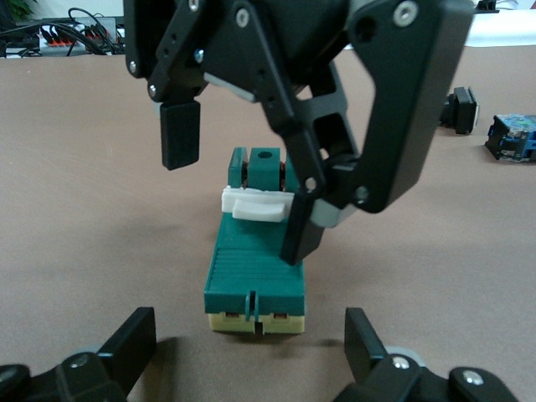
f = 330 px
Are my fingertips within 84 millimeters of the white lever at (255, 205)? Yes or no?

Yes.

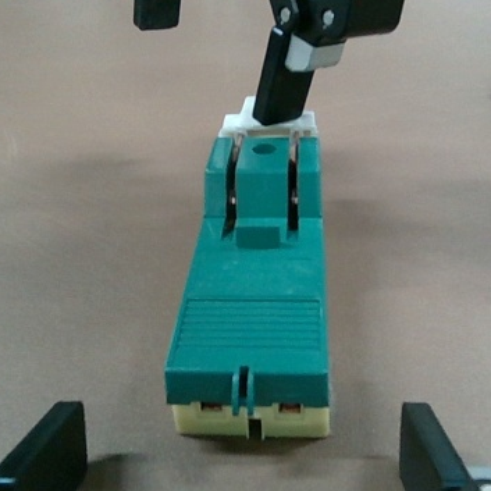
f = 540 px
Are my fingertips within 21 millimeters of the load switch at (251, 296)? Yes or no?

No.

